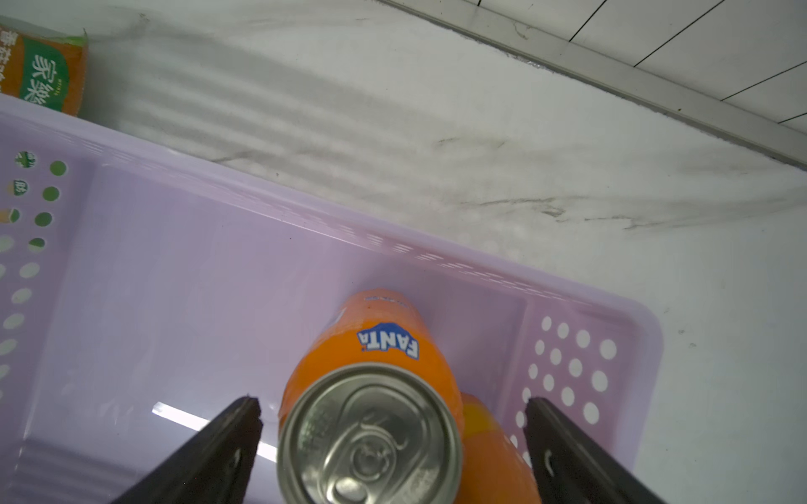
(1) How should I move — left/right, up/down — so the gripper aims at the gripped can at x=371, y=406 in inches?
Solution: 0.3 inches left, 0.5 inches up.
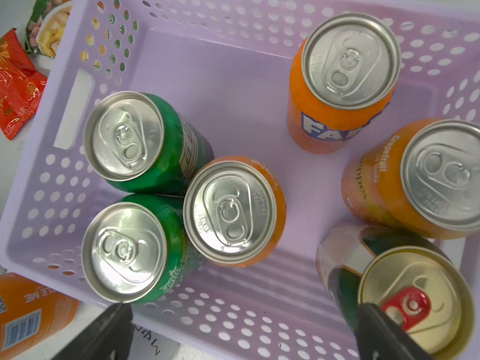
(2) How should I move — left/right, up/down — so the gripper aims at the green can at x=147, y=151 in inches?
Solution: 2.5 inches left, 1.0 inches up.
